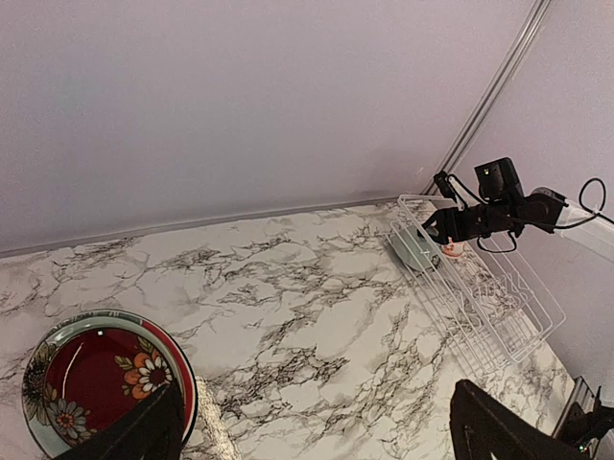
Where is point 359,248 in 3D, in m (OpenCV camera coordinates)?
(0.096, 0.026, 0.671)

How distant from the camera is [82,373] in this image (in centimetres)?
28.1

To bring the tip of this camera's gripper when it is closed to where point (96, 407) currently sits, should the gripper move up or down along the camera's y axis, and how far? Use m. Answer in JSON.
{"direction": "down", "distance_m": 0.134}

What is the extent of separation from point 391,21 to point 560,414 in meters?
0.887

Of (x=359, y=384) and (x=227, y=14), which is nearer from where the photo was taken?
(x=227, y=14)

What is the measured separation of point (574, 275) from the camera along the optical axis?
2.084 feet

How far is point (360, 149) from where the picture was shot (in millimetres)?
677

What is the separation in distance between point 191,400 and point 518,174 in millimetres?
879

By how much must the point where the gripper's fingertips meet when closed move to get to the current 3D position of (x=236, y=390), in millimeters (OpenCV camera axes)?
(-101, 148, 290)

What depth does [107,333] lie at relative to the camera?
0.326m

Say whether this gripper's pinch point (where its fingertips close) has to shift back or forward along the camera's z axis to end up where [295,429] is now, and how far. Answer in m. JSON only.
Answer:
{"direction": "forward", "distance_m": 0.277}

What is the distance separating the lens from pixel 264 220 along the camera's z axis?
631mm

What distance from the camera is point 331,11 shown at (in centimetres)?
40.7

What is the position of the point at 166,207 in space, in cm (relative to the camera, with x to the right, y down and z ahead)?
(-25.5, -5.0, 52.4)

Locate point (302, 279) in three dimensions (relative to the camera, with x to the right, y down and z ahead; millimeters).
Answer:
(-18, 74, 559)

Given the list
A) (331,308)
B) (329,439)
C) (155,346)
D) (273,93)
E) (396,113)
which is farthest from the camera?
(396,113)

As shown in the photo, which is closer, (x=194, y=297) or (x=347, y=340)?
(x=194, y=297)

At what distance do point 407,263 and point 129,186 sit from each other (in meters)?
0.538

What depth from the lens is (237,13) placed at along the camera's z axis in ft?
1.146

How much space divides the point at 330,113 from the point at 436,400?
535 mm

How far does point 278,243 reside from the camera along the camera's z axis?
0.601 meters

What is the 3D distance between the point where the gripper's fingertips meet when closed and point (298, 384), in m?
0.361

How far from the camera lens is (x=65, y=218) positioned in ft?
1.372

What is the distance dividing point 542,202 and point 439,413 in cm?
37.7

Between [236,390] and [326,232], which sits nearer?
[236,390]

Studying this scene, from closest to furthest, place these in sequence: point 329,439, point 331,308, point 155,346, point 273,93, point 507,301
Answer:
point 155,346, point 329,439, point 273,93, point 331,308, point 507,301

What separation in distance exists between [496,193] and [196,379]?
54.3 cm
